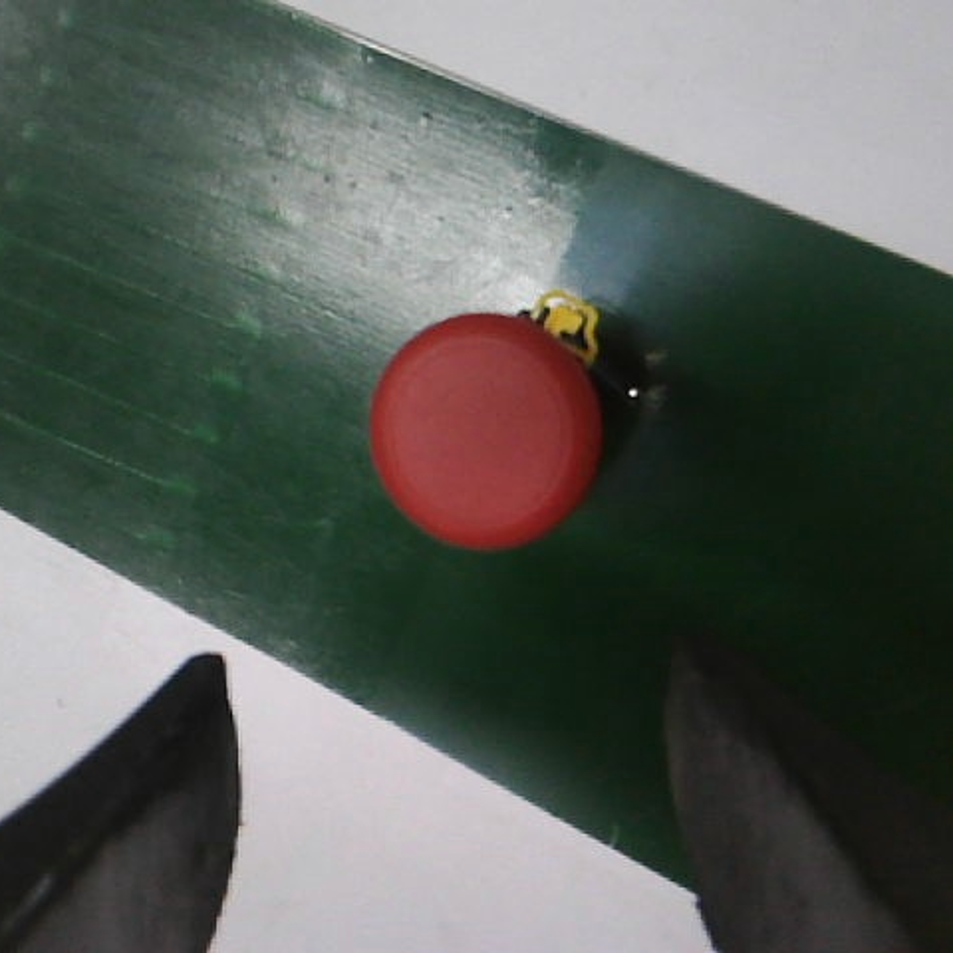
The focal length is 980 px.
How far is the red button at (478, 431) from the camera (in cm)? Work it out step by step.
Actual span ≈ 3.7 cm
Edges: (372, 431), (600, 431)
Span in pixels = 600 − 372 = 228 px
Distance = focal length × actual span / span in pixels = 980 × 3.7 / 228 = 15.9 cm
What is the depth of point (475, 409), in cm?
15.2
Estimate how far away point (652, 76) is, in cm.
27.7
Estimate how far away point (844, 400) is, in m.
0.212
